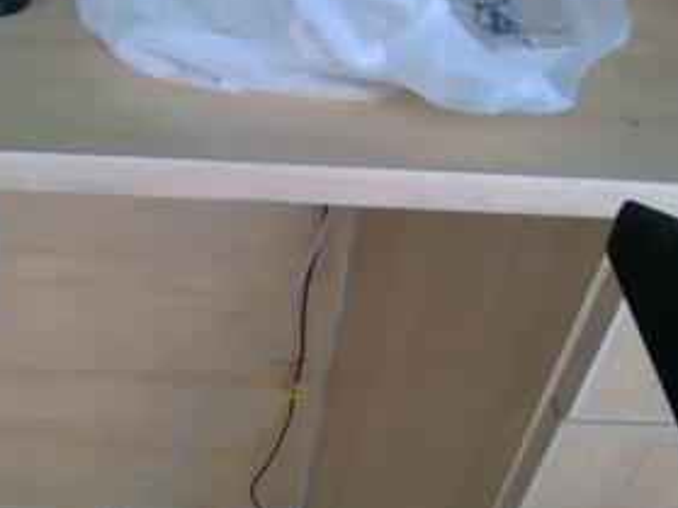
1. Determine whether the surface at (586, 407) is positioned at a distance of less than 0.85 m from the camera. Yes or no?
Yes
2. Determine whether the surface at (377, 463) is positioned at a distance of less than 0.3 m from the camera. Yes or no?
No
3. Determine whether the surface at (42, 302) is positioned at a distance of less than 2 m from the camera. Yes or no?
Yes
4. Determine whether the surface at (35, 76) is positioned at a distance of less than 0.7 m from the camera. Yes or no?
Yes
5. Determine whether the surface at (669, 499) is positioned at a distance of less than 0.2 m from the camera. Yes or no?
No
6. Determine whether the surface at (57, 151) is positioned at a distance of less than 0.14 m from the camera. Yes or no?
No
